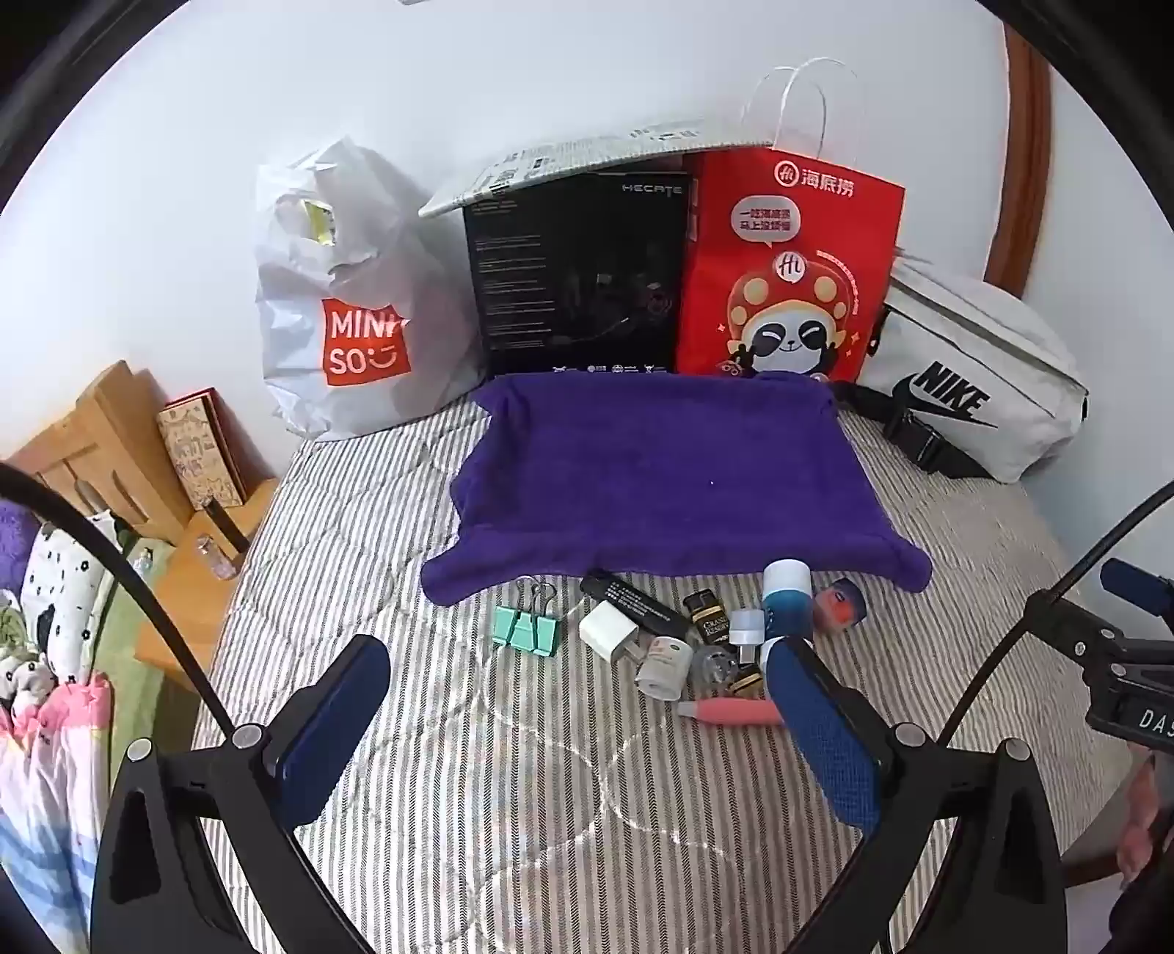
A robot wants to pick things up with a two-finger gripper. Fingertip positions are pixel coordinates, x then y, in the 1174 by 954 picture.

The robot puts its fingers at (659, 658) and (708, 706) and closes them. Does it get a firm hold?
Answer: No

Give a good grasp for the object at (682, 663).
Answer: [[624, 710], [698, 638]]

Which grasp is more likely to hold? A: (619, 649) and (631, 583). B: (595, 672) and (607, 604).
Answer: B

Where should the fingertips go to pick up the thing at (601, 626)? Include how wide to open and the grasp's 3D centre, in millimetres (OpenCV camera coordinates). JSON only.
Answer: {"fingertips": [[579, 616], [637, 662]], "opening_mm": 51, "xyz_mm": [18, 85, 287]}

